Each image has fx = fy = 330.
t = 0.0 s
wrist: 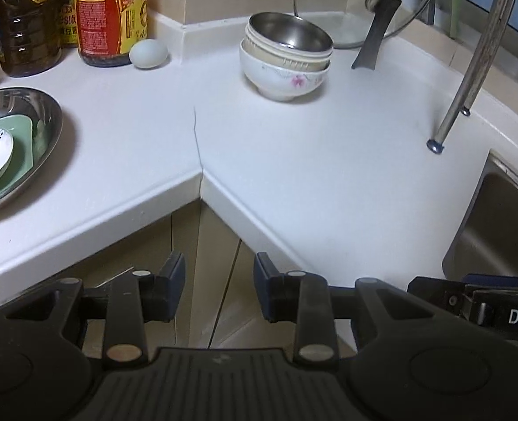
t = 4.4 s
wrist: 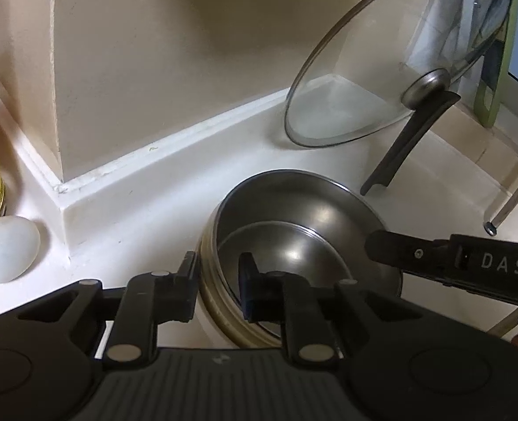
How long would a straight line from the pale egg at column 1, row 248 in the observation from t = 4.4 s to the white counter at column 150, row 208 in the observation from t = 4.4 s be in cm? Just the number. 13.1
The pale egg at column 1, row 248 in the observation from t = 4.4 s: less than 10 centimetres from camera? No
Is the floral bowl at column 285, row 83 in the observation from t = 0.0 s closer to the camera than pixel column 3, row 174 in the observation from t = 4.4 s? No
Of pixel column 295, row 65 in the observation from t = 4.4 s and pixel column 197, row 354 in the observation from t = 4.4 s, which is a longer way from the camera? pixel column 295, row 65 in the observation from t = 4.4 s
